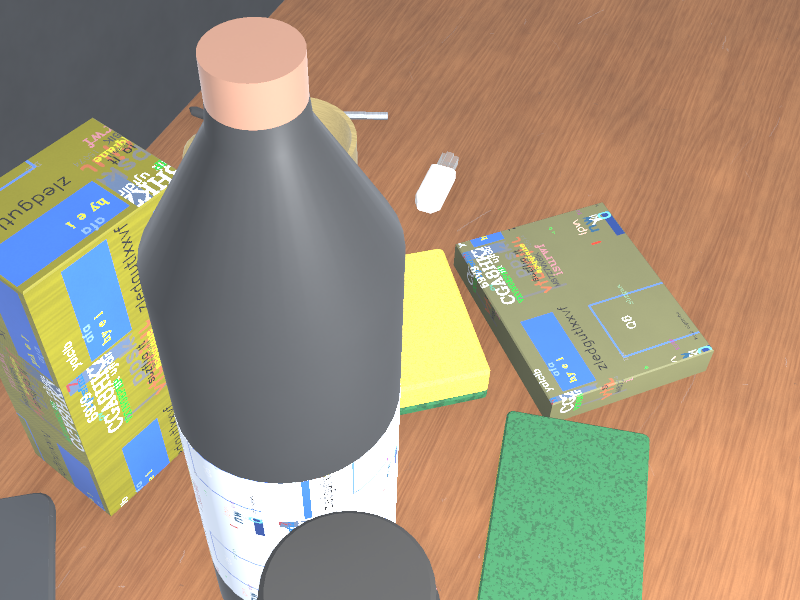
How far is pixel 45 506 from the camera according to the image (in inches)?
20.69

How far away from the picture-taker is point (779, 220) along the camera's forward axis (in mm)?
683

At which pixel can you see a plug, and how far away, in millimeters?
[437, 184], 681 millimeters

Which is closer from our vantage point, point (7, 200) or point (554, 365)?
point (7, 200)

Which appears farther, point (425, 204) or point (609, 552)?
point (425, 204)

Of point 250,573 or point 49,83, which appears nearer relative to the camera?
point 250,573

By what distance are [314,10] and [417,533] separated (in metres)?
0.467

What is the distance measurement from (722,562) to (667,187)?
0.276m

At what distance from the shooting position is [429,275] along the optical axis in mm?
610

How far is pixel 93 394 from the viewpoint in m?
0.466

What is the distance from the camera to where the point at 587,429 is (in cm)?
53.4

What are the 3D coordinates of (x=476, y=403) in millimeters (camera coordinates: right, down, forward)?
(43, 59, 582)

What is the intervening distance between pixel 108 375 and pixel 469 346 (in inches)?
8.01

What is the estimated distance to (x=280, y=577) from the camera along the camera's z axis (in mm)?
357

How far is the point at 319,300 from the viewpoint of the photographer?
309 mm

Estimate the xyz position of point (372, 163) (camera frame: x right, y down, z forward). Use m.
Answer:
(-0.019, -0.094, 0.710)

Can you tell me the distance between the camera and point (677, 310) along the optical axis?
60.3 centimetres

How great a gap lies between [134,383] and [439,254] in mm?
212
